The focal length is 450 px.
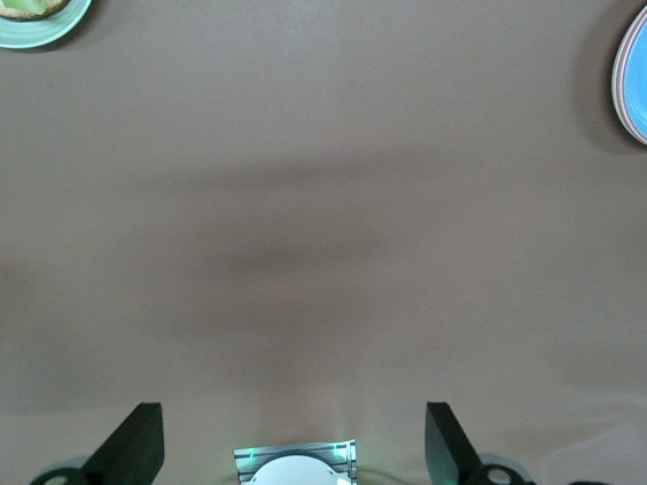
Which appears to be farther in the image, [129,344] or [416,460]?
[416,460]

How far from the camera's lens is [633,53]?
1.671 ft

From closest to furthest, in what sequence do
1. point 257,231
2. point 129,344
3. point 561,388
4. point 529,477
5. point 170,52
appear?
1. point 170,52
2. point 257,231
3. point 129,344
4. point 561,388
5. point 529,477

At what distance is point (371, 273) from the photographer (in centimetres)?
60.5

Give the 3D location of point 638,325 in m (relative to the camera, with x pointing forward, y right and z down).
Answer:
(0.670, 0.479, 0.126)

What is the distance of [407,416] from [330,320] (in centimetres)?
22.1

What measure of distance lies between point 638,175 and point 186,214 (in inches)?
23.21

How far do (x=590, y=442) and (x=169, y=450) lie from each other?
2.302 feet

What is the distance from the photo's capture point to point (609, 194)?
1.927 ft

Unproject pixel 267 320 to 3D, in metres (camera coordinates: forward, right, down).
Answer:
(0.620, -0.078, 0.109)

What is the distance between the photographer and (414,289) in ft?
2.030

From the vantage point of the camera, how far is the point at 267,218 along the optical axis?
56.5 centimetres

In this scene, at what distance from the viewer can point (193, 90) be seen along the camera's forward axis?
50.4cm

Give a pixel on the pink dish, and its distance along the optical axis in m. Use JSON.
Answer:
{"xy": [617, 79], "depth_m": 0.516}

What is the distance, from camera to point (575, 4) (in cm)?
50.0

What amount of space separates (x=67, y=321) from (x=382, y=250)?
438mm

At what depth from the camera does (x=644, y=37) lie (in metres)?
0.505
